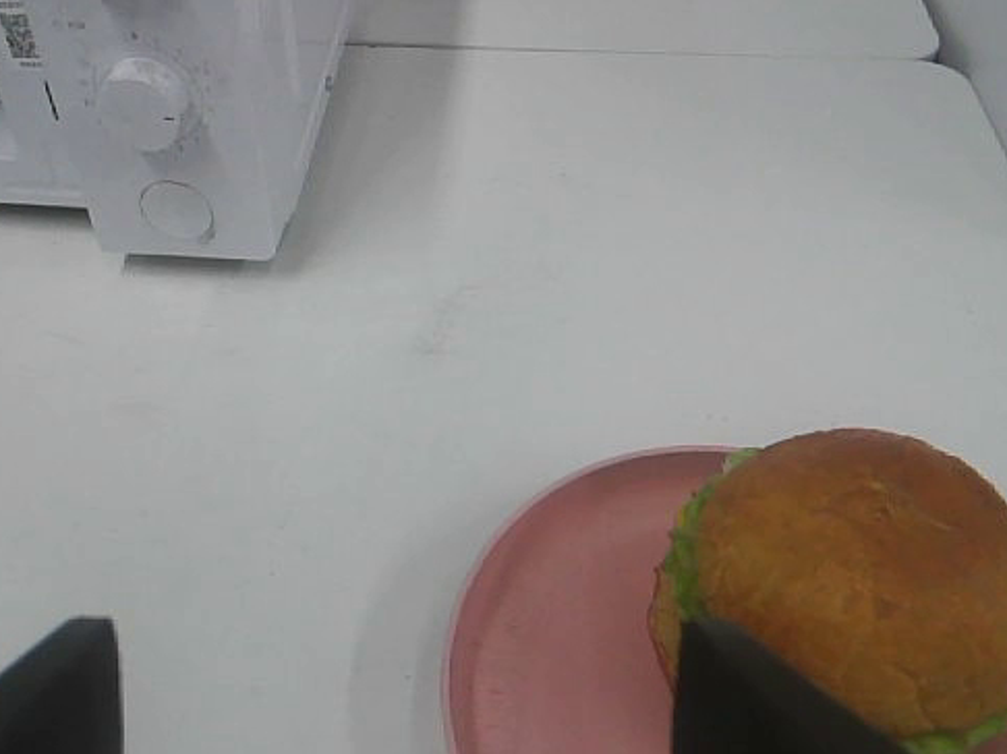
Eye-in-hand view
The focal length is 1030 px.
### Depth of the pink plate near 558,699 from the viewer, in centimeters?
37.1

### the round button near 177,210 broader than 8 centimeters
No

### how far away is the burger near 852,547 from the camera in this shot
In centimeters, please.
30.8

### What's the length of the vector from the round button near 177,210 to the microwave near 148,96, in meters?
0.075

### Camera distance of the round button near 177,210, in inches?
20.2

